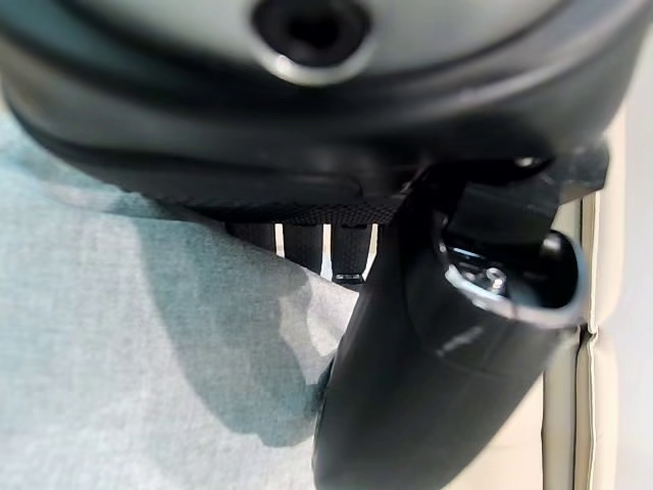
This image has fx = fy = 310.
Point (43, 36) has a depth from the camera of 0.040 m.
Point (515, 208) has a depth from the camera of 0.064 m.
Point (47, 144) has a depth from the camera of 0.058 m.
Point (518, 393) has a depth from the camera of 0.071 m.
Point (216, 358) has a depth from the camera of 0.097 m.
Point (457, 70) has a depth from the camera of 0.046 m.
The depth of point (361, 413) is 0.082 m.
